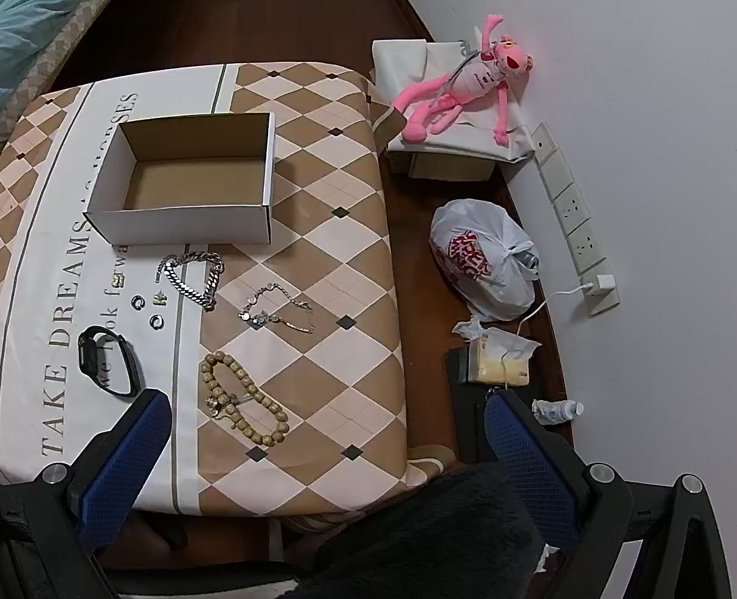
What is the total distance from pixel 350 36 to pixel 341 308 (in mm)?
1332

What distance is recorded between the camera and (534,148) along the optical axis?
78.3cm

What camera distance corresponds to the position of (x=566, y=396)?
0.765m

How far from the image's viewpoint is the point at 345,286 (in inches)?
14.32

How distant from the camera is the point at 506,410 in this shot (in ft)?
0.329

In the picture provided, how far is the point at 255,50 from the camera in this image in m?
1.086

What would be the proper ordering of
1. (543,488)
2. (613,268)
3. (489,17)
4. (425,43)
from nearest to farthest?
1. (543,488)
2. (613,268)
3. (489,17)
4. (425,43)

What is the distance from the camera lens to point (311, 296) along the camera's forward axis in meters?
0.354

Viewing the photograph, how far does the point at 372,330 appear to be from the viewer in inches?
13.93

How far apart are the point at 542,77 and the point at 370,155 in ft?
1.928

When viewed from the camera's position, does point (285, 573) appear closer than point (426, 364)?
Yes

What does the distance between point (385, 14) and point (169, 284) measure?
1.620 metres

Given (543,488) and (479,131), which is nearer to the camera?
(543,488)

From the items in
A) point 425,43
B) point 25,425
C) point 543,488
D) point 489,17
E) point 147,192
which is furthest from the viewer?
point 425,43

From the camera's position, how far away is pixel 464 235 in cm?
76.0

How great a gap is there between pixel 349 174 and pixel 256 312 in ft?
0.620

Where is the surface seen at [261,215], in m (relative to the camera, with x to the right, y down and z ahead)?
(-0.092, -0.073, 0.311)

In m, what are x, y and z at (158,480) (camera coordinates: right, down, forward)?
(-0.182, 0.165, 0.268)

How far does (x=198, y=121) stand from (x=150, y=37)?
131.4 cm

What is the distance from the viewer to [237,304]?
337 mm

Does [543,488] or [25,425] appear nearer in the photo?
[543,488]

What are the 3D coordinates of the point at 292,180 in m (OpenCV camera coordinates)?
(-0.083, -0.132, 0.394)

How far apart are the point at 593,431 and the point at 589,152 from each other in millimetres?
574
